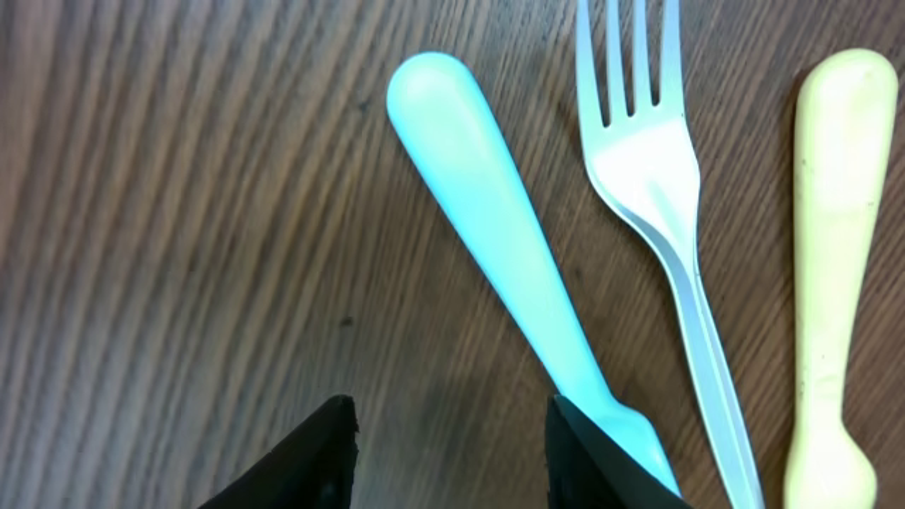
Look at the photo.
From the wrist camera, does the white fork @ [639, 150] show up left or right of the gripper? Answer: In the photo, the white fork @ [639, 150] is found to the right of the gripper.
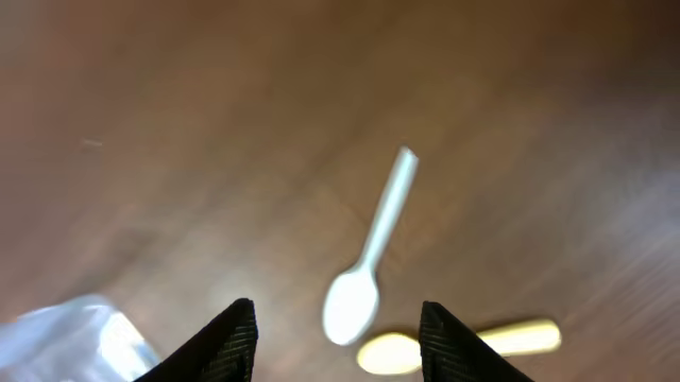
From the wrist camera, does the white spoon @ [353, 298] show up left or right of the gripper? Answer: In the photo, the white spoon @ [353, 298] is found to the right of the gripper.
